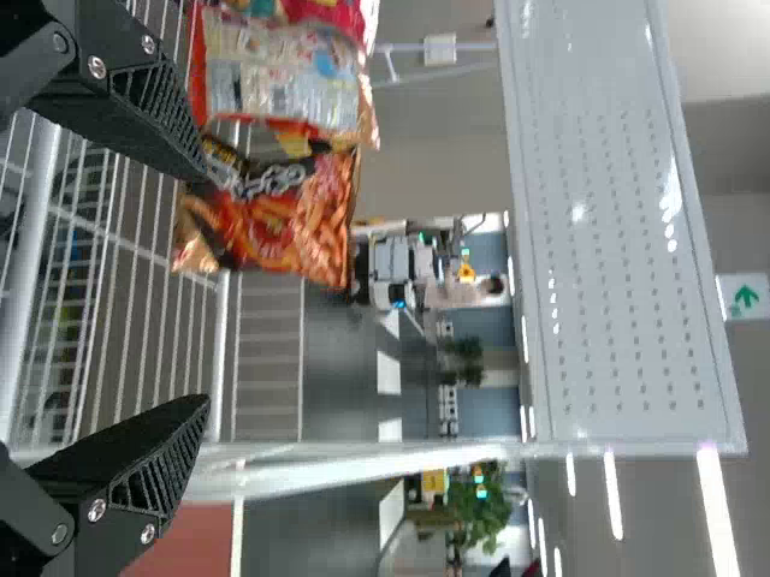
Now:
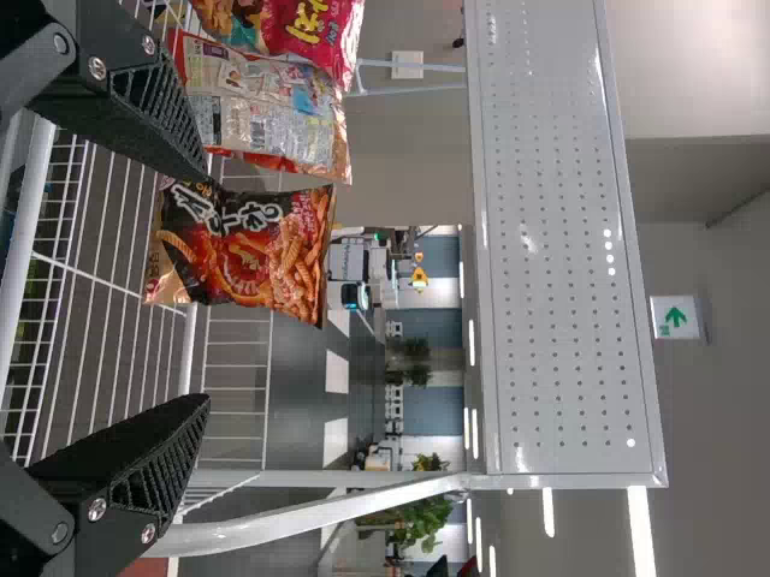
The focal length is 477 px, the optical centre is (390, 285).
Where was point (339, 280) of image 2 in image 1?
[386, 280]
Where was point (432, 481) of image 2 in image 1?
[476, 447]
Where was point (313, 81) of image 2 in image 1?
[334, 45]
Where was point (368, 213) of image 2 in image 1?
[409, 206]
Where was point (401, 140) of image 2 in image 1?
[437, 126]
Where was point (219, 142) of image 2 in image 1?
[240, 107]
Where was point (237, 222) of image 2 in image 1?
[261, 188]
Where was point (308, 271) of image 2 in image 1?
[334, 233]
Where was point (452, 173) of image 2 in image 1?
[493, 157]
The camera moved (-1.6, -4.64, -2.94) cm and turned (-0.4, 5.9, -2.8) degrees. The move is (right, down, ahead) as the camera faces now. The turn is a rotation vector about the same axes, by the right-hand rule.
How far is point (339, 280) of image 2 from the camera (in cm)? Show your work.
Same point in image 1: (386, 280)
Lens distortion: small
With the camera's turn undone = (386, 280) rotated by (0.4, -5.9, 2.8) degrees = (337, 275)
Disparity in y = 275 - 280 = -5 px, too small to triangulate
Depth ≈ 454.1 cm
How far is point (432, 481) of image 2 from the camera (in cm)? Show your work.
Same point in image 1: (476, 447)
Lens distortion: small
With the camera's turn undone = (476, 447) rotated by (0.4, -5.9, 2.8) degrees = (418, 444)
Disparity in y = 444 - 481 = -37 px
Pixels from centre = 444 - 285 = 159 px
Depth = (focal length × move down - pixels from centre × move ahead) / disparity = (477 × (-4.64) - 159 × (-2.94)) / (-37) = (-2213.28 - (-467.46)) / (-37) = -1745.82 / (-37) = 47.2 cm
